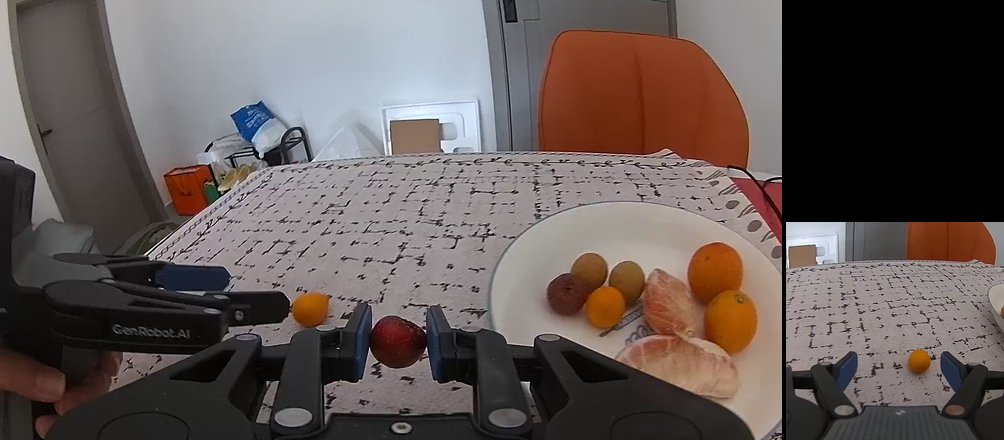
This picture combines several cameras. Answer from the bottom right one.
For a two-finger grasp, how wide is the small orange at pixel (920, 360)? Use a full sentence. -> The small orange at pixel (920, 360) is approximately 2.4 cm in width.
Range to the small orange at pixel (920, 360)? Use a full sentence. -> The small orange at pixel (920, 360) lies at roughly 18.5 cm from the camera.
